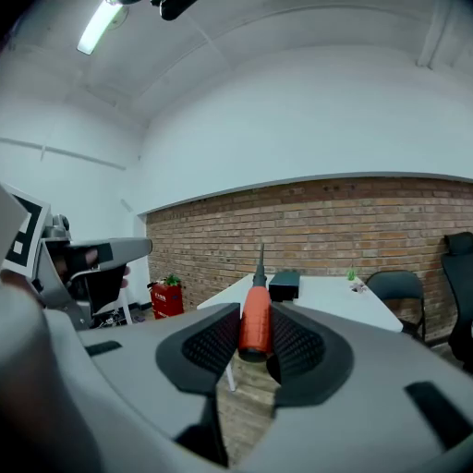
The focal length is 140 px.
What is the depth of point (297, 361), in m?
0.06
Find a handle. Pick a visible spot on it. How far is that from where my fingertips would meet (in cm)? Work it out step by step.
Where the fingertips would meet: at (247, 300), depth ≈ 10.7 cm
Handle: at (256, 325), depth ≈ 9.9 cm
Forward = object depth − fingertip depth = 9.9 − 10.7 = -0.8 cm
Right of the fingertips ≈ 0.7 cm
Down from the fingertips ≈ 1.8 cm
Total distance = √(forward² + right² + down²) = √((-0.8)² + 0.7² + 1.8²) = 2.1 cm
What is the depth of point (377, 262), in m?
0.75
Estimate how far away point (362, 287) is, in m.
0.50
